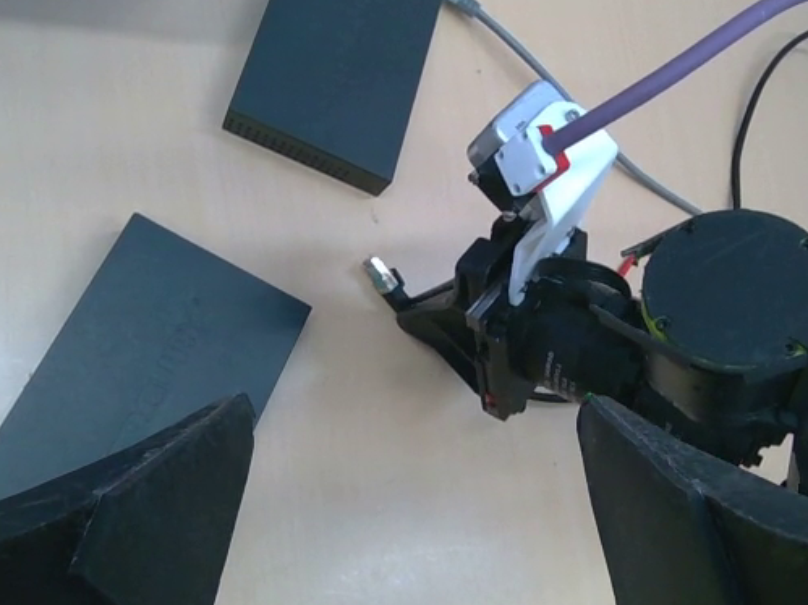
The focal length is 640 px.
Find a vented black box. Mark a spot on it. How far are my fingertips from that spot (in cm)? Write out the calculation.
Where the fingertips would meet: pixel (414, 406), depth: about 14.9 cm
Vented black box: pixel (329, 81), depth: about 36.5 cm
Forward = object depth - fingertip depth = 36.5 - 14.9 = 21.6 cm
Right of the fingertips: about -5.8 cm
Down from the fingertips: about -16.4 cm
Distance = sqrt(forward^2 + right^2 + down^2) = sqrt(21.6^2 + (-5.8)^2 + (-16.4)^2) = 27.7 cm
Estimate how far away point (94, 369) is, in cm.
28.4
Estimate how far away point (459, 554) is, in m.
0.38
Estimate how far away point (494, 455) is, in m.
0.40
